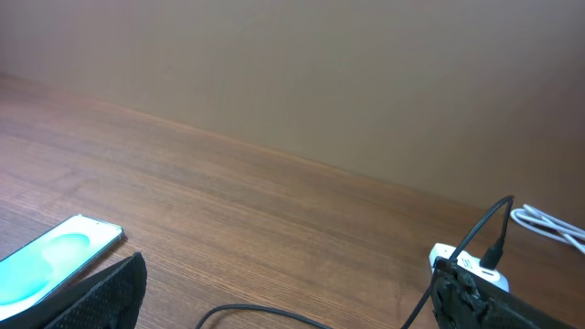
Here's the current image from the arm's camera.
[request] In this wrist-cam shot, is the phone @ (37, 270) on the left or the right side of the fingers? Reply in plain English.
[reply] Horizontally, the phone is offset from the gripper to the left.
[request] If we only count the gripper's forward direction, how far is the phone from the fingertips? Reply in plain English.
[reply] Along the tool axis, the phone sits beyond the tool tip by 0.135 m.
